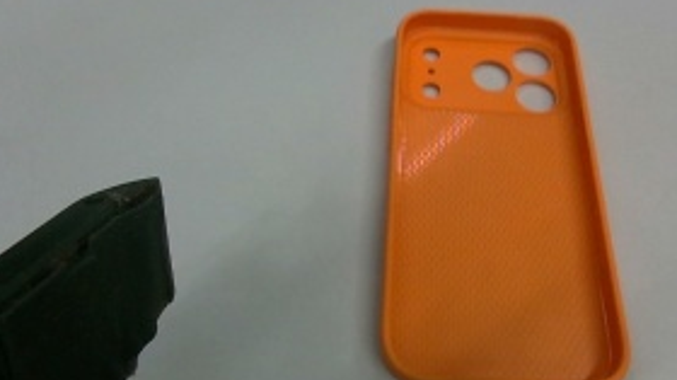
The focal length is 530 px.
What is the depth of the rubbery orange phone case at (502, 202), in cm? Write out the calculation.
Real size: about 7.6 cm
Edge pixels: (389, 198), (602, 207)
Size in the image = sqrt((602 - 389)^2 + (207 - 198)^2) = 213 px
Distance = focal length * real size / size in the image = 530 * 7.6 / 213 = 18.9 cm
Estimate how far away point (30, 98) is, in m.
0.211
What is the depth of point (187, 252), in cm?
17.8
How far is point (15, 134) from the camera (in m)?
0.201
